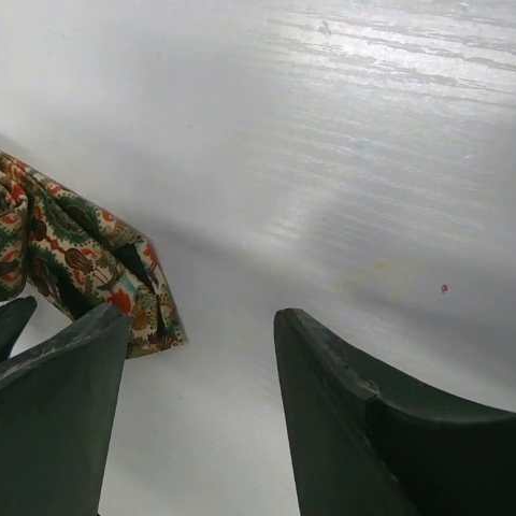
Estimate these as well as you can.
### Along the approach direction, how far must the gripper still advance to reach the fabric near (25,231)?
About 9.7 centimetres.

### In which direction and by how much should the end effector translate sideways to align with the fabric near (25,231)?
10.1 centimetres left.

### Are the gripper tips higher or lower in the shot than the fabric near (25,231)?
Lower.

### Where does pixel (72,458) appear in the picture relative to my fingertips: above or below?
Below.

